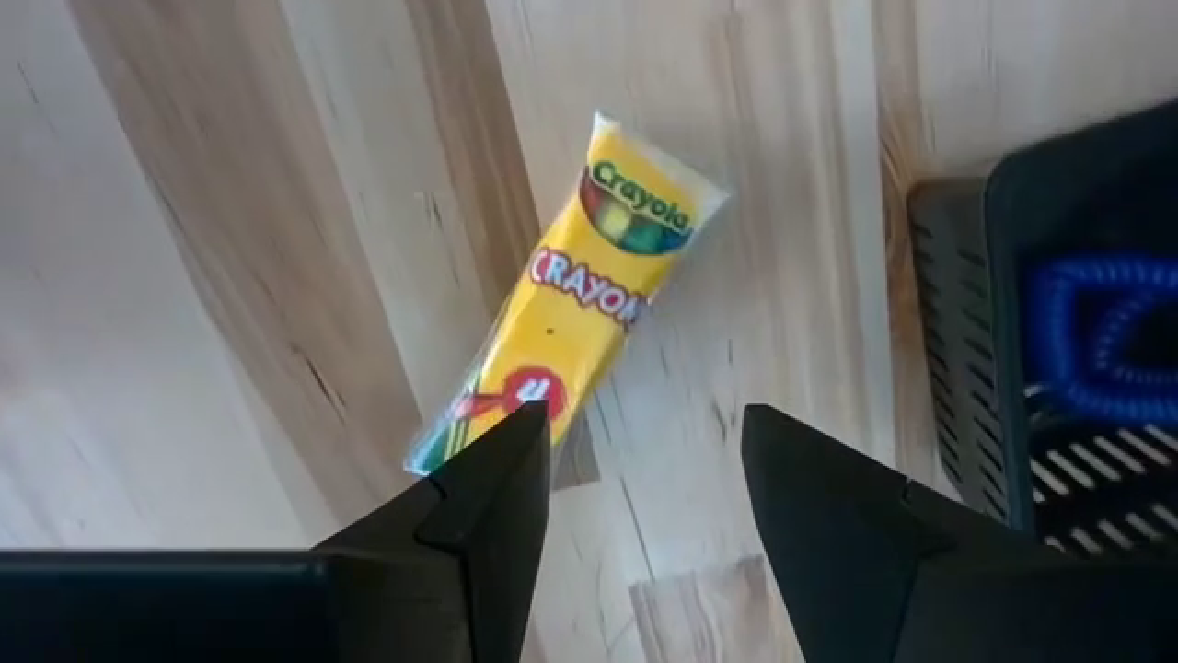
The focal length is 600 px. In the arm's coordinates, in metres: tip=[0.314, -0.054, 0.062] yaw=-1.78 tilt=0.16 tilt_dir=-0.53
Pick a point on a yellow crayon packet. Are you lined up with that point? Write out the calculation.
Yellow crayon packet: pixel (567, 293)
Where the gripper would land: (620, 367)
Gap right in the image ~ -0.014 m
Gap up in the image ~ 0.024 m
Image right, in the arm's axes = (cos(yaw), sin(yaw)) = (cos(-1.78), sin(-1.78)) = (-0.208, -0.978)
Image up, in the arm's axes = (-sin(yaw), cos(yaw)) = (0.978, -0.208)
Move = gap right * image right + gap up * image up = -0.014 * (-0.208, -0.978) + 0.024 * (0.978, -0.208) = (0.026, 0.009) m
Goal = tip + move = (0.314, -0.054) + (0.026, 0.009) = (0.340, -0.045) m
Distance to move = sqrt(0.026**2 + 0.009**2) = 0.028 m
Lined up (within 0.02 m)? 0.028 >= 0.02, so no
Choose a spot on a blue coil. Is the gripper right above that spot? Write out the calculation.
Blue coil: pixel (1096, 323)
Where the gripper would land: (620, 367)
Gap right in the image ~ 0.127 m
Gap up in the image ~ 0.013 m
Image right, in the arm's axes = (cos(yaw), sin(yaw)) = (cos(-1.78), sin(-1.78)) = (-0.208, -0.978)
Image up, in the arm's axes = (-sin(yaw), cos(yaw)) = (0.978, -0.208)
Move = gap right * image right + gap up * image up = 0.127 * (-0.208, -0.978) + 0.013 * (0.978, -0.208) = (-0.014, -0.127) m
Goal = tip + move = (0.314, -0.054) + (-0.014, -0.127) = (0.300, -0.181) m
Distance to move = sqrt((-0.014)**2 + (-0.127)**2) = 0.128 m
Lined up (within 0.02 m)? 0.128 >= 0.02, so no
